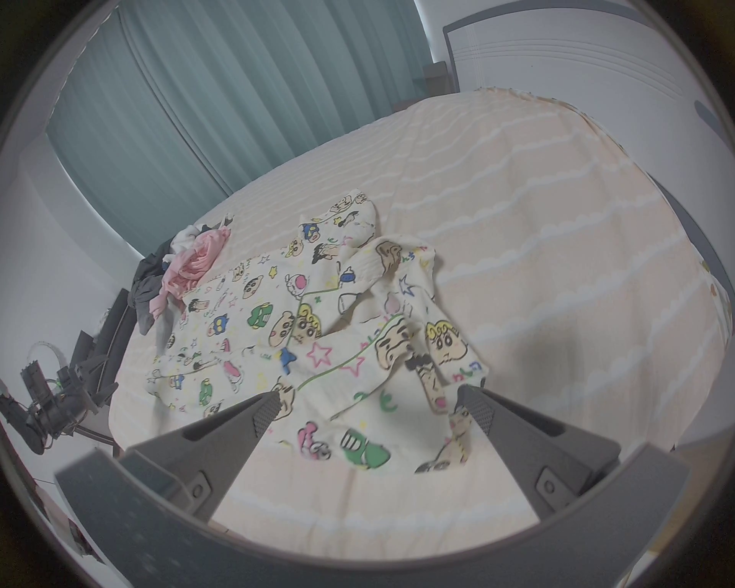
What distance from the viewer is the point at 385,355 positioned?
0.533 ft

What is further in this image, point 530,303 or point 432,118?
point 432,118

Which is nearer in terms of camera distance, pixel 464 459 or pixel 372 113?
pixel 464 459

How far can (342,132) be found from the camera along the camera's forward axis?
1120mm

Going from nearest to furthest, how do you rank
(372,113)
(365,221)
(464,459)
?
(464,459) < (365,221) < (372,113)

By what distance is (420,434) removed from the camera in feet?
0.375

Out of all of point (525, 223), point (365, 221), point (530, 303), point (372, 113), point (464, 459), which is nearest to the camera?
point (464, 459)

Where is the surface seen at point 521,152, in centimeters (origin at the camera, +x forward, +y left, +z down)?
(21.4, -23.6, -21.6)

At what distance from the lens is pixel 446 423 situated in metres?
0.118

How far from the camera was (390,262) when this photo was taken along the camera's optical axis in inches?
8.75

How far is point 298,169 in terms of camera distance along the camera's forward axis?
2.484 feet

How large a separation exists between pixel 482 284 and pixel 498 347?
0.231 feet

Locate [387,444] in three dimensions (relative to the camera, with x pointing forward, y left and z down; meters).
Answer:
(0.115, -0.014, 0.102)

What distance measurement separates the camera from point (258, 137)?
103.6 cm

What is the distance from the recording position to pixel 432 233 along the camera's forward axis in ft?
0.851

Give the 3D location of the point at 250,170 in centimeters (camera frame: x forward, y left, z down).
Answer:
(121.3, 88.3, -93.1)

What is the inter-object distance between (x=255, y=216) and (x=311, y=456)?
2.263 ft

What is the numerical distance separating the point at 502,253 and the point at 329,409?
0.239m

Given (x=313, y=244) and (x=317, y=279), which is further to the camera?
(x=313, y=244)

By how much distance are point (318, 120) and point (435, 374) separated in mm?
1549

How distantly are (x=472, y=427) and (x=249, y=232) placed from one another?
0.658m

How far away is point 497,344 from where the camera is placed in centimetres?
16.1

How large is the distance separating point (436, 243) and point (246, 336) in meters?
0.304
